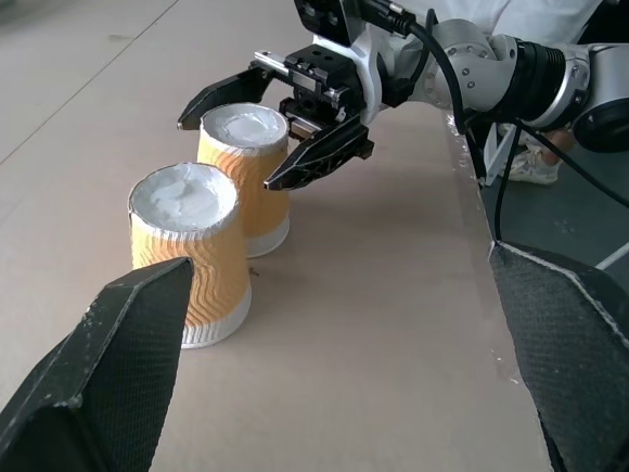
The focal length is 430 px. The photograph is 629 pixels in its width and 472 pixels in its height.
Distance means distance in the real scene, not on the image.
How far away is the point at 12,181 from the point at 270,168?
0.206m

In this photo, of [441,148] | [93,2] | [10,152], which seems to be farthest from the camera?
[93,2]

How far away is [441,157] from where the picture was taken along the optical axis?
0.415 m

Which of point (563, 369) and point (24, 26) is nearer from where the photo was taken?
point (563, 369)

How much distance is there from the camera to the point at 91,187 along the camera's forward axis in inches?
12.61

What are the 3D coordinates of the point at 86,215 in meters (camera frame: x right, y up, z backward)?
(-0.163, 0.015, -0.300)

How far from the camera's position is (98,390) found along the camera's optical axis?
0.059 m

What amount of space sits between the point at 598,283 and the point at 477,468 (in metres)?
0.193

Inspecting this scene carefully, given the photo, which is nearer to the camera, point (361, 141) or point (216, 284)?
point (216, 284)

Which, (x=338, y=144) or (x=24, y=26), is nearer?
(x=338, y=144)

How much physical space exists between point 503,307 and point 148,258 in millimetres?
168

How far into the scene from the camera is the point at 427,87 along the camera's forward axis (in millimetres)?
316

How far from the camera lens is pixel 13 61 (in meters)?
0.421

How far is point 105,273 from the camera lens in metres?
0.268

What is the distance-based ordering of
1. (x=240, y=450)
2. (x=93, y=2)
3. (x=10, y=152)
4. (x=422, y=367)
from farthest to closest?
(x=93, y=2) → (x=10, y=152) → (x=422, y=367) → (x=240, y=450)

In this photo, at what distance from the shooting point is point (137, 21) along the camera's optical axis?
525 mm

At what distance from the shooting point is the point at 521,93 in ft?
1.046

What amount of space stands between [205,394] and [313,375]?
6.1 cm

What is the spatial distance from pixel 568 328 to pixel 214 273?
17.6 cm

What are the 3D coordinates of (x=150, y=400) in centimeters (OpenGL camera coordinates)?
(-2.9, -2.9, -7.3)

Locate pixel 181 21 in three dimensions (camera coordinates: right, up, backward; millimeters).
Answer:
(-170, 275, -545)

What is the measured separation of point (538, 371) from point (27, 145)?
15.46 inches

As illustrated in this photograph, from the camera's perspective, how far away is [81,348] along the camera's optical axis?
6.1cm
